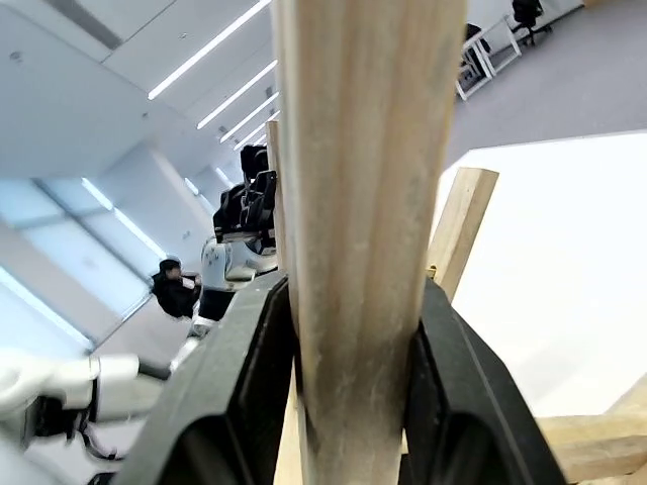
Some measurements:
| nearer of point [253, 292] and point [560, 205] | point [253, 292] |
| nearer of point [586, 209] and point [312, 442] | point [312, 442] |
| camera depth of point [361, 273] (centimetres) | 5.8 |
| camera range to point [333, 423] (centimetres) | 7.1 |
